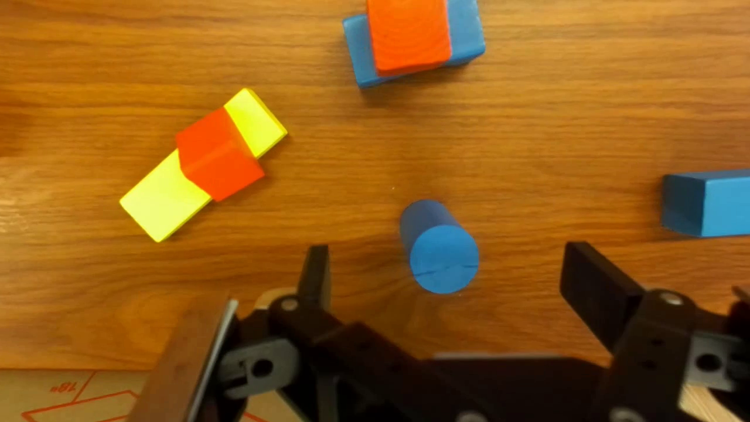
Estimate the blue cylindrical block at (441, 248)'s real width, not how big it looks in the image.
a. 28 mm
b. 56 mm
a. 28 mm
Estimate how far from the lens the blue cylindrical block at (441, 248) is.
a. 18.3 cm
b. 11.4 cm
a. 18.3 cm
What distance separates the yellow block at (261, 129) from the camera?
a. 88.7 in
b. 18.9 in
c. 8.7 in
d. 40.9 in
c. 8.7 in
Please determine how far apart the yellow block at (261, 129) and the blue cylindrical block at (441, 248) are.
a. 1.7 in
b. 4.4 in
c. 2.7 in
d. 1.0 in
b. 4.4 in
